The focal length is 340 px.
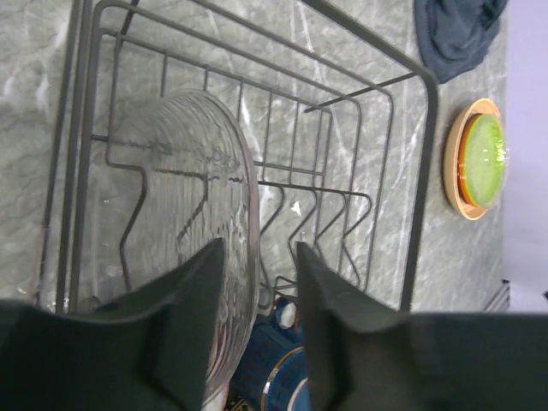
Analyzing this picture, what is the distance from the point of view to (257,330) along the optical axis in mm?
267

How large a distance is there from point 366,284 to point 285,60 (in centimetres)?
28.9

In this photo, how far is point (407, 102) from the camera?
0.44 meters

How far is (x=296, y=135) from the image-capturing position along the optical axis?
327 mm

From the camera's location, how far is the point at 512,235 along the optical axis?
0.77 m

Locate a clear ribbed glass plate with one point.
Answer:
(180, 188)

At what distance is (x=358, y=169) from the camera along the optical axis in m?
0.40

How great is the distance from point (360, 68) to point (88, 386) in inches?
15.57

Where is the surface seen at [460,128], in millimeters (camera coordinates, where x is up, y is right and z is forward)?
(118, 278, 493)

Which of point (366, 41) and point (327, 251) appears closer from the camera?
point (366, 41)

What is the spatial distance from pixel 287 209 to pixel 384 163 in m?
0.17

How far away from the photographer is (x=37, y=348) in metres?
0.04

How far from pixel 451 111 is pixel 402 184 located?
17.2 centimetres

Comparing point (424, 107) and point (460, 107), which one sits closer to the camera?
point (424, 107)

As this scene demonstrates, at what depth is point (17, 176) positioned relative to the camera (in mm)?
194

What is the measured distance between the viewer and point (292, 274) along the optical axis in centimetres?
34.6

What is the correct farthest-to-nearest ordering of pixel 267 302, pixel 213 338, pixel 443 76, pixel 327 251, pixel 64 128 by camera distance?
1. pixel 443 76
2. pixel 327 251
3. pixel 267 302
4. pixel 64 128
5. pixel 213 338

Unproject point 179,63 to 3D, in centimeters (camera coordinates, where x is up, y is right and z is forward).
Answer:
(10.6, -6.9, 24.6)
